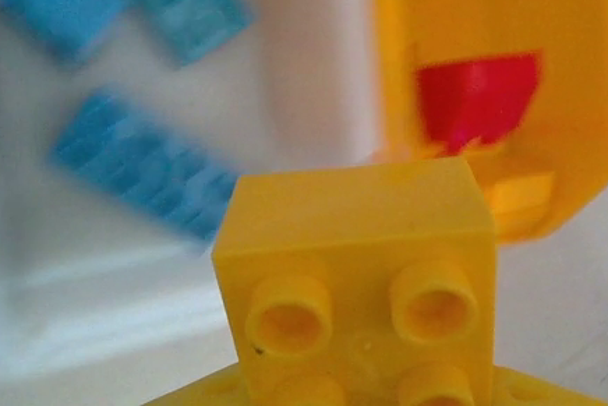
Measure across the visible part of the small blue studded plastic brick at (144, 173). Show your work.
Real size: about 3.0 cm
Opposite edges: (127, 203), (170, 130)
Size in pixels = sqrt((170 - 127)^2 + (203 - 130)^2) = 85 px
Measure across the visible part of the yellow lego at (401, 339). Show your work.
Real size: about 3.1 cm
Opposite edges: (239, 354), (493, 331)
Size in pixels = sqrt((493 - 239)^2 + (354 - 331)^2) = 255 px
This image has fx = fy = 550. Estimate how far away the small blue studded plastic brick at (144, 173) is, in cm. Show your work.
Depth = focal length * real size / size in pixels = 550 * 3.0 / 85 = 19.4 cm
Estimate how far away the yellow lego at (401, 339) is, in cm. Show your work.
Depth = focal length * real size / size in pixels = 550 * 3.1 / 255 = 6.7 cm
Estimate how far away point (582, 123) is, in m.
0.245
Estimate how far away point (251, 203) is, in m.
0.071
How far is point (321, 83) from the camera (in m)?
0.246
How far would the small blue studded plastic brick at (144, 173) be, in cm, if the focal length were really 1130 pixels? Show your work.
Depth = focal length * real size / size in pixels = 1130 * 3.0 / 85 = 39.9 cm
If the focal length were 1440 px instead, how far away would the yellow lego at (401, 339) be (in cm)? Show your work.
Depth = focal length * real size / size in pixels = 1440 * 3.1 / 255 = 17.5 cm
